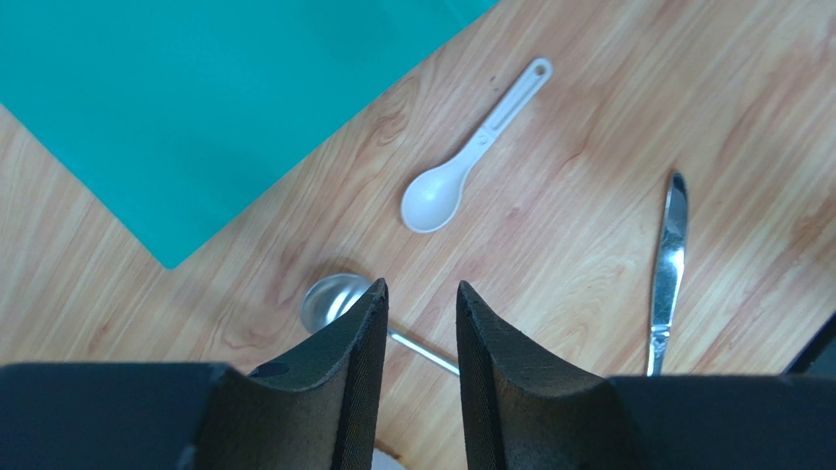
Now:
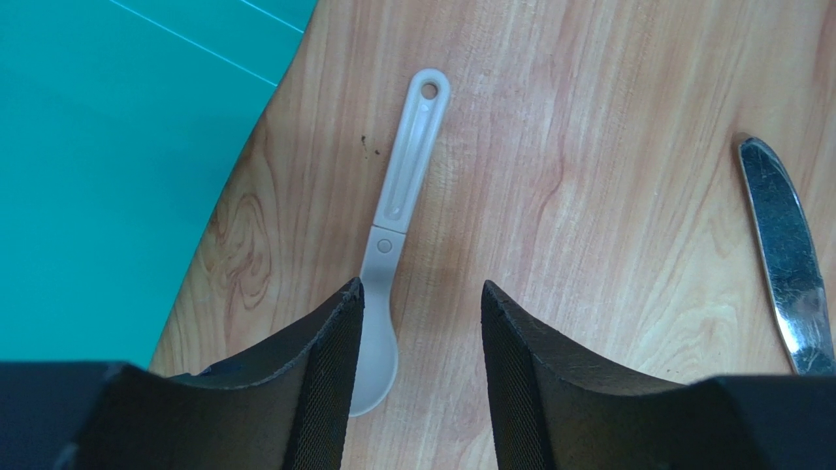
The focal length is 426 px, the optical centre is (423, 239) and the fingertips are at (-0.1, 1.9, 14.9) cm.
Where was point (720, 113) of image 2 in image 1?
[670, 154]
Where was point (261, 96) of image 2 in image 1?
[455, 27]
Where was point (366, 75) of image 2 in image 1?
[511, 45]
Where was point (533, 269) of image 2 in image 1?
[546, 194]
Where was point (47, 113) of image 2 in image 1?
out of view
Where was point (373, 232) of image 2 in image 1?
[479, 130]
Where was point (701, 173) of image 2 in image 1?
[649, 181]
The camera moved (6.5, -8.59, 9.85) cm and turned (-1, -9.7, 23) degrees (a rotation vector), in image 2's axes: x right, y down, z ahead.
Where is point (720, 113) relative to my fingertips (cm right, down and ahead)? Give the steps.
Match in image 1: (670, 154)
Lens distortion: small
Corrected for the turn = (670, 154) rotated by (1, 9.7, -23) degrees = (714, 20)
Disparity in y = 20 - 113 = -93 px
Pixels from centre = 20 - 239 = -219 px
Depth = (focal length * move down - pixels from centre * move ahead) / disparity = (426 * (-8.59) - (-219) * 9.85) / (-93) = (-3659.34 - (-2157.15)) / (-93) = -1502.19 / (-93) = 16.2 cm
Right of the camera ≈ 11.5 cm
Down from the camera ≈ -4.8 cm
From the fingertips = (right, down, depth) - fingertips = (11.5, -4.8, 16.2) - (-0.1, 1.9, 14.9) = (11.6, -6.7, 1.3) cm
Is that point where the fingertips would close? no
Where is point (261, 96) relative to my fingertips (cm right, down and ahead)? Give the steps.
Match in image 1: (455, 27)
Lens distortion: small
Corrected for the turn = (455, 27) rotated by (1, 9.7, -23) degrees = (438, 6)
Disparity in x = 438 - 261 = 177 px
Pixels from centre = 438 - 423 = 15 px
Depth = (focal length * move right - pixels from centre * move ahead) / disparity = (426 * 6.5 - 15 * 9.85) / 177 = (2769 - 147.75) / 177 = 2621.25 / 177 = 14.8 cm
Right of the camera = (x - centre x) * depth / focal length = (261 - 423) * 14.8 / 426 = -5.6 cm
Down from the camera = (y - centre y) * depth / focal length = (96 - 239) * 14.8 / 426 = -5.0 cm
From the fingertips = (right, down, depth) - fingertips = (-5.6, -5.0, 14.8) - (-0.1, 1.9, 14.9) = (-5.5, -6.9, -0.1) cm
Is that point where the fingertips would close? no
